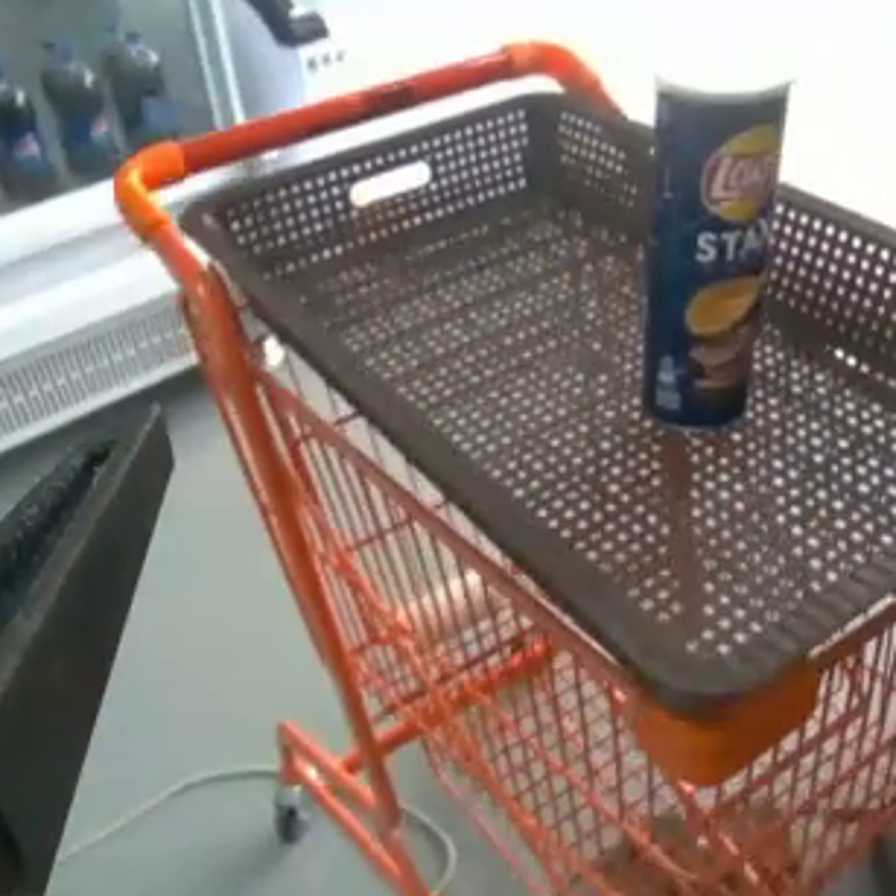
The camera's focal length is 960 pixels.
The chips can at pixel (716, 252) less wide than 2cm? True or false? false
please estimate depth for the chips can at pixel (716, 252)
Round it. 39cm
